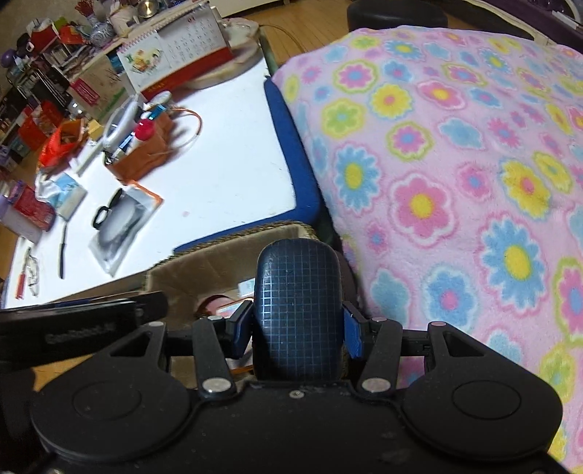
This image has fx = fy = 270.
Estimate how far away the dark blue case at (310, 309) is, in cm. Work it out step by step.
Real span ≈ 4.2 cm
Edge pixels: (253, 310), (343, 309)
Span in the image = √((343 - 253)² + (310 - 309)²) = 90 px
Depth = focal length · real span / span in the image = 270 · 4.2 / 90 = 12.6 cm
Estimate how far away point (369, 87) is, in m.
0.310
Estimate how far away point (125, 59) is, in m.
0.438
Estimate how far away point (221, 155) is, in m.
0.434
